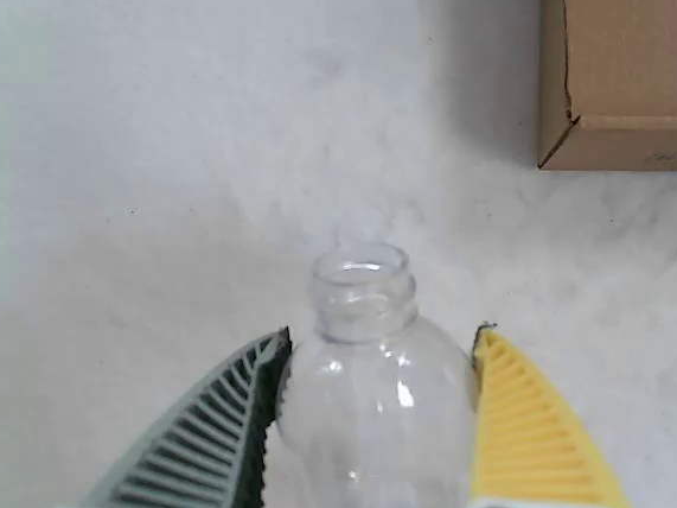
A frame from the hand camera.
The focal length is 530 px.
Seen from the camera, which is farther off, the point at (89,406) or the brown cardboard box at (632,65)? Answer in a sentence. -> Of the point at (89,406) and the brown cardboard box at (632,65), the more distant from the viewpoint is the point at (89,406).
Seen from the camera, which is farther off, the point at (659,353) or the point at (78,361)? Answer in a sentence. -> Of the point at (659,353) and the point at (78,361), the more distant from the viewpoint is the point at (78,361).
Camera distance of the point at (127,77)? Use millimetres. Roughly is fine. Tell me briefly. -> From the lens, the point at (127,77) is about 238mm away.
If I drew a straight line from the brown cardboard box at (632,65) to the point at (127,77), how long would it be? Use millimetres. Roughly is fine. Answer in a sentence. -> The estimated distance from the point at (127,77) to the brown cardboard box at (632,65) is 199mm.
